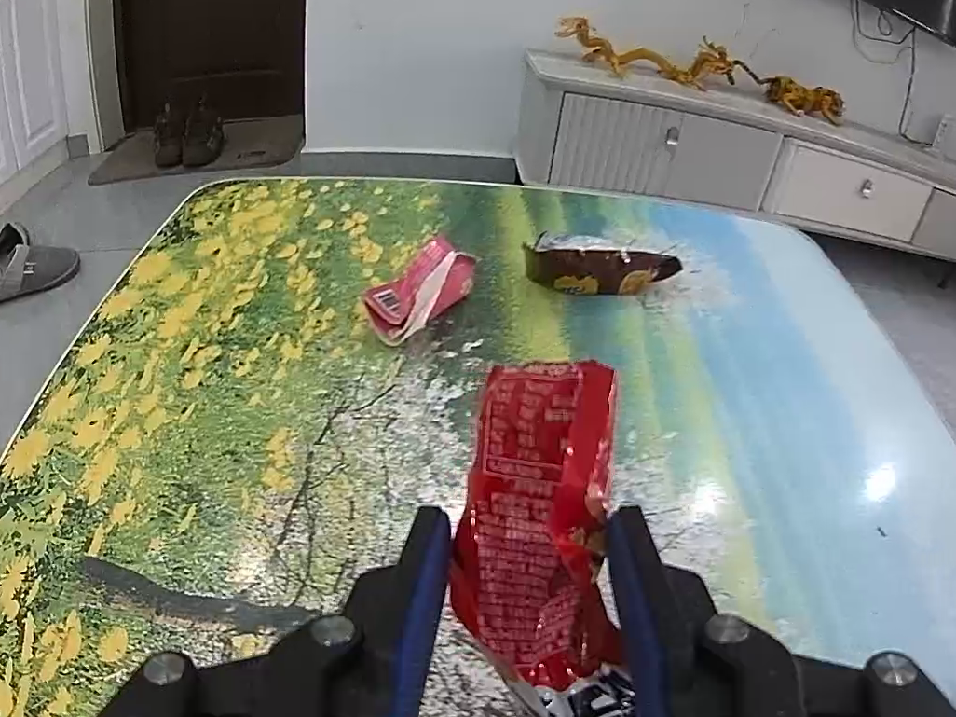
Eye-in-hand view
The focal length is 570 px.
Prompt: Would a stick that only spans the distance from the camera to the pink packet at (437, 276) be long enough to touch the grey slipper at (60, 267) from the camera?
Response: no

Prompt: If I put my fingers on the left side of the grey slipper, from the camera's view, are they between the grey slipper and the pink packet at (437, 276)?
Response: no

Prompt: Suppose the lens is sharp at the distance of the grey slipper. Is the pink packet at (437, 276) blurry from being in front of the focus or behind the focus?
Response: in front of the focus

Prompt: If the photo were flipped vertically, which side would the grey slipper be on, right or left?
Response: left

